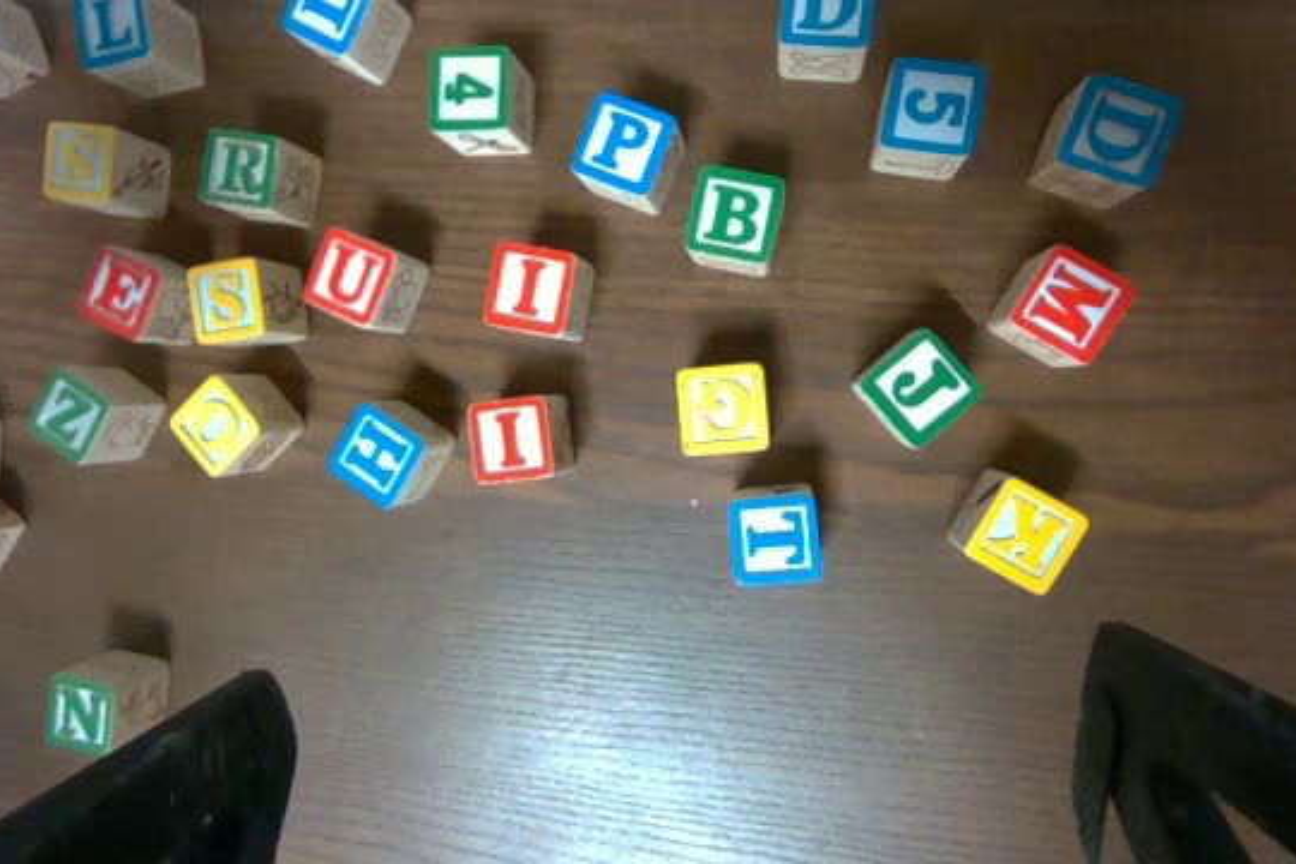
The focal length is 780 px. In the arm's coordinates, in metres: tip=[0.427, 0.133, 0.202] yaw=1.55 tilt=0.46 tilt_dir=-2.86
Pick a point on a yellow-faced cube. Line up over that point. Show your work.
Yellow-faced cube: at (721, 392)
Spot straight below the gripper: (739, 533)
Error right in the image: about -0.006 m
Error up in the image: about 0.049 m
Image right, in the arm's axes = (cos(yaw), sin(yaw)) = (cos(1.55), sin(1.55)) = (0.021, 1.000)
Image up, in the arm's axes = (-sin(yaw), cos(yaw)) = (-1.000, 0.021)
Move = error right * image right + error up * image up = -0.006 * (0.021, 1.000) + 0.049 * (-1.000, 0.021) = (-0.049, -0.005) m
Target = tip + move = (0.427, 0.133) + (-0.049, -0.005) = (0.378, 0.128) m
Distance to move = sqrt((-0.049)^2 + (-0.005)^2) = 0.049 m
Lined up before moving (within 0.02 m)? 0.049 >= 0.02, so no
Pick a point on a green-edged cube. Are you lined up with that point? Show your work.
Green-edged cube: at (918, 387)
Spot straight below the gripper: (739, 533)
Error right in the image: about 0.059 m
Error up in the image: about 0.050 m
Image right, in the arm's axes = (cos(yaw), sin(yaw)) = (cos(1.55), sin(1.55)) = (0.021, 1.000)
Image up, in the arm's axes = (-sin(yaw), cos(yaw)) = (-1.000, 0.021)
Move = error right * image right + error up * image up = 0.059 * (0.021, 1.000) + 0.050 * (-1.000, 0.021) = (-0.049, 0.060) m
Target = tip + move = (0.427, 0.133) + (-0.049, 0.060) = (0.378, 0.193) m
Distance to move = sqrt((-0.049)^2 + 0.060^2) = 0.077 m
Lined up (within 0.02 m)? 0.077 >= 0.02, so no
